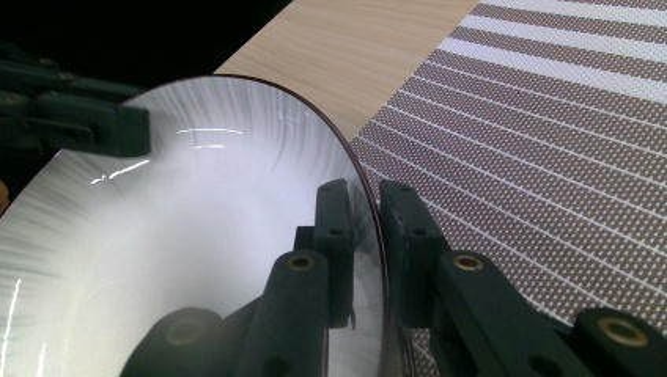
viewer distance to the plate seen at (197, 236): 171 mm.
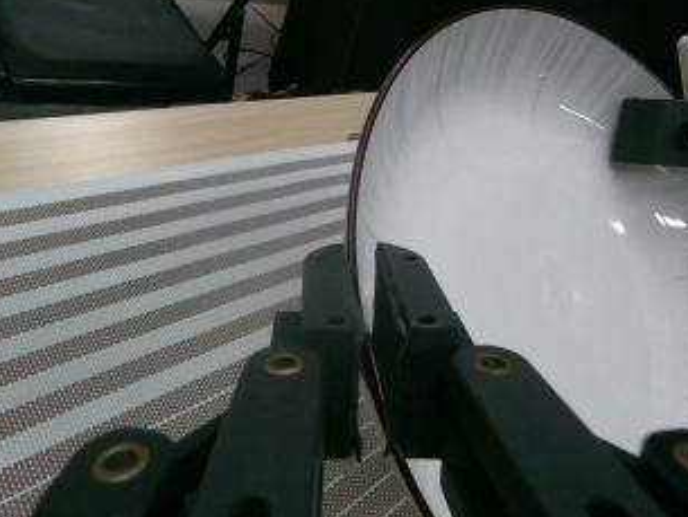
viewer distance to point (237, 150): 376 mm.
